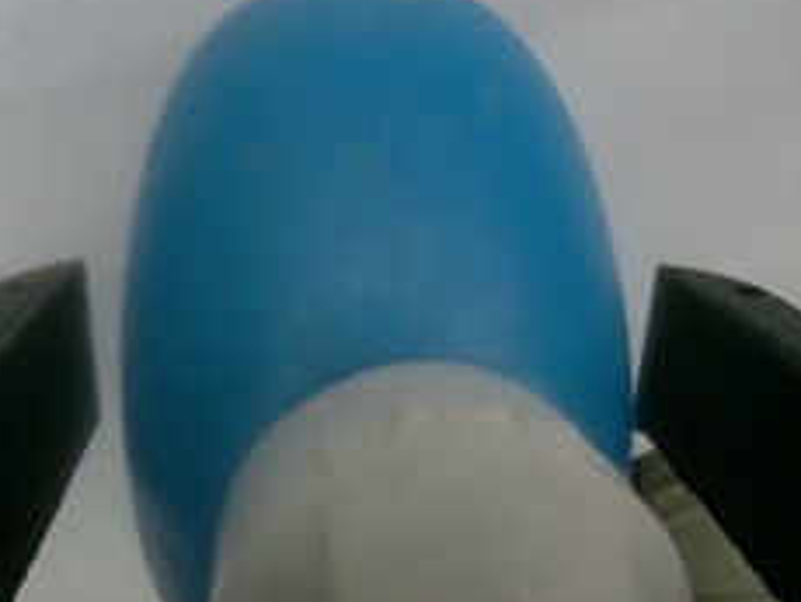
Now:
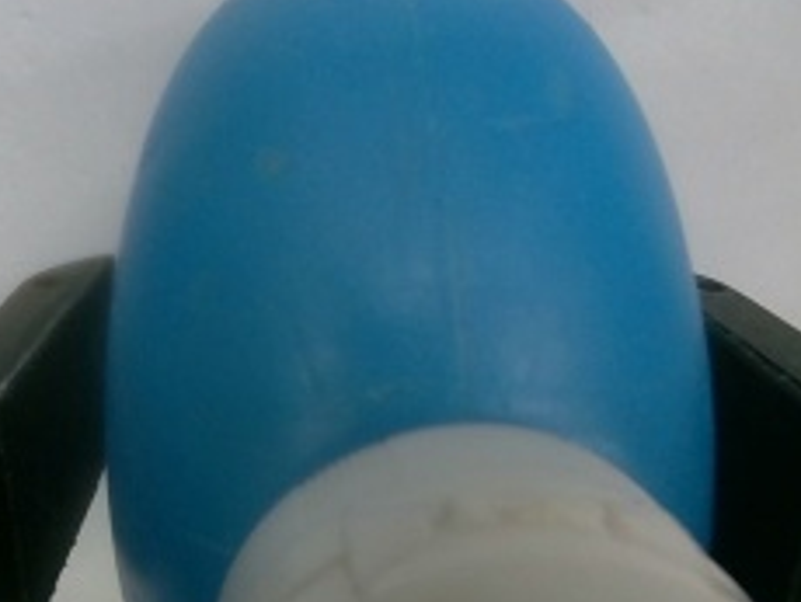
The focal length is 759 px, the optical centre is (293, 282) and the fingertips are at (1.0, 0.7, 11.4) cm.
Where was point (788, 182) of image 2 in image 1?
[746, 177]
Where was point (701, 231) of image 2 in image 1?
[666, 224]
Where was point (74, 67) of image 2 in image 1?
[71, 82]
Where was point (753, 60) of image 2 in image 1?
[708, 63]
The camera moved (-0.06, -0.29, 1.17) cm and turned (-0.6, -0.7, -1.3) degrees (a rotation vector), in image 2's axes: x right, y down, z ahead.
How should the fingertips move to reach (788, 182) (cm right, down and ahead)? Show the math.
Match in image 1: (746, 177)
Lens distortion: small
Corrected for the turn = (746, 177) rotated by (0.6, 0.7, 1.3) degrees = (762, 179)
Parallax in x = 762 - 788 = -26 px
Pixels from centre = 762 - 293 = 469 px
Depth = (focal length * move right - pixels from centre * move ahead) / parallax = (759 * (-0.06) - 469 * 1.17) / (-26) = (-45.54 - 548.73) / (-26) = -594.27 / (-26) = 22.9 cm
Right of the camera = (x - centre x) * depth / focal length = (788 - 293) * 22.9 / 759 = 14.9 cm
Down from the camera = (y - centre y) * depth / focal length = (182 - 282) * 22.9 / 759 = -3.0 cm
From the fingertips = (right, down, depth) - fingertips = (14.9, -3.0, 22.9) - (1.0, 0.7, 11.4) = (13.9, -3.7, 11.5) cm
Between the fingers? no
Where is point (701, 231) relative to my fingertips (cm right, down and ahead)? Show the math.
Match in image 1: (666, 224)
Lens distortion: small
Corrected for the turn = (666, 224) rotated by (0.6, 0.7, 1.3) degrees = (679, 224)
Parallax in x = 679 - 701 = -22 px
Pixels from centre = 679 - 293 = 386 px
Depth = (focal length * move right - pixels from centre * move ahead) / parallax = (759 * (-0.06) - 386 * 1.17) / (-22) = (-45.54 - 451.62) / (-22) = -497.16 / (-22) = 22.6 cm
Right of the camera ≈ 12.3 cm
Down from the camera ≈ -1.5 cm
From the fingertips = (right, down, depth) - fingertips = (12.3, -1.5, 22.6) - (1.0, 0.7, 11.4) = (11.3, -2.2, 11.2) cm
Between the fingers? no
